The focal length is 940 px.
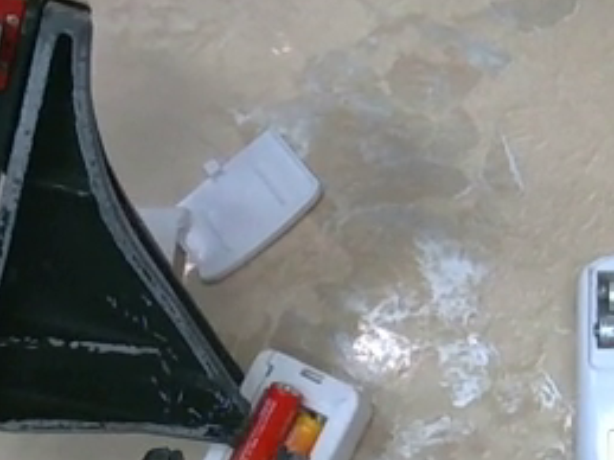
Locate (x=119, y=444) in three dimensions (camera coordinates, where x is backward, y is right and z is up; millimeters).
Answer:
(-300, -62, -71)

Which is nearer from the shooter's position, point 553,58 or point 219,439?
point 219,439

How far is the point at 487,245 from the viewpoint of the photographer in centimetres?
28.9

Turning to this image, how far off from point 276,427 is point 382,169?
0.095 metres

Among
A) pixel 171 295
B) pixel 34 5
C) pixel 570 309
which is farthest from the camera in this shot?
pixel 570 309

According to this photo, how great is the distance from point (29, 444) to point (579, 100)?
8.28 inches

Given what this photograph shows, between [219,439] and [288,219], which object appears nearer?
[219,439]

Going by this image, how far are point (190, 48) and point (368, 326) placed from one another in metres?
0.126

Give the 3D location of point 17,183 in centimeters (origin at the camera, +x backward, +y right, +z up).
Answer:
(-20.1, -6.3, 1.0)

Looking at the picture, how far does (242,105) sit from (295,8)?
0.129ft

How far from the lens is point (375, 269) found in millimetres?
297

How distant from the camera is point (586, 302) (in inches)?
10.20

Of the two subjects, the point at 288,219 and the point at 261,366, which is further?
the point at 288,219

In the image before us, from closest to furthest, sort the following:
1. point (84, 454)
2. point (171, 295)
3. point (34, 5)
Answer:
point (34, 5), point (171, 295), point (84, 454)

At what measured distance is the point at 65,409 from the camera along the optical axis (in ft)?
0.759

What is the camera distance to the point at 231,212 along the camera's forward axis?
12.45 inches

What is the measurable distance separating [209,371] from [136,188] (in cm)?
11.0

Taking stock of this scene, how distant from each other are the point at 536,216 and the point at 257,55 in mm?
115

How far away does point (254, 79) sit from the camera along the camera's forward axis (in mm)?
335

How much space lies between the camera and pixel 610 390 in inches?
9.75

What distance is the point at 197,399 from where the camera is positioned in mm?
244

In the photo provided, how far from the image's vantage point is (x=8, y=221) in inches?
7.99

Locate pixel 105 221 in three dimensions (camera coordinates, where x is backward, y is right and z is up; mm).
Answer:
(-215, -47, 2)
